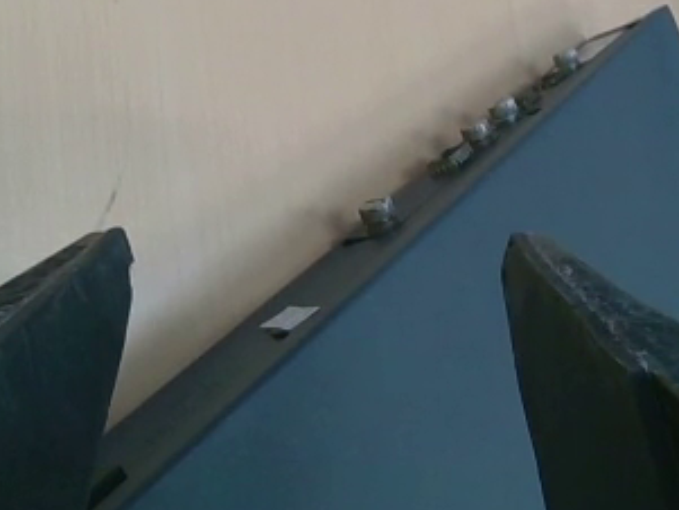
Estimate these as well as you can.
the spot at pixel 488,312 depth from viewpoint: 242 mm.
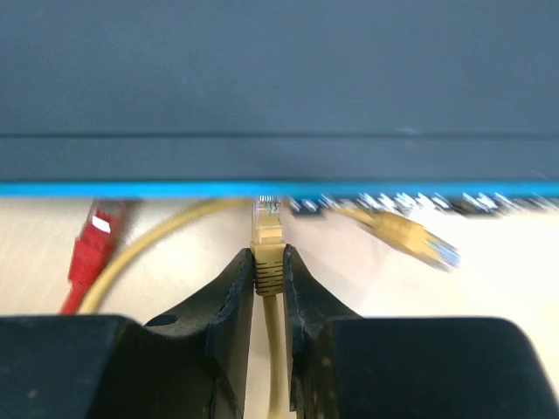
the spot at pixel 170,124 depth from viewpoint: 119 mm.
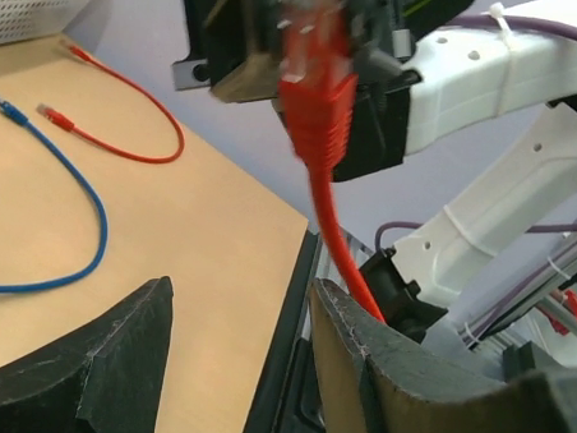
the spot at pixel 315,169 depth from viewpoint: 117 mm.
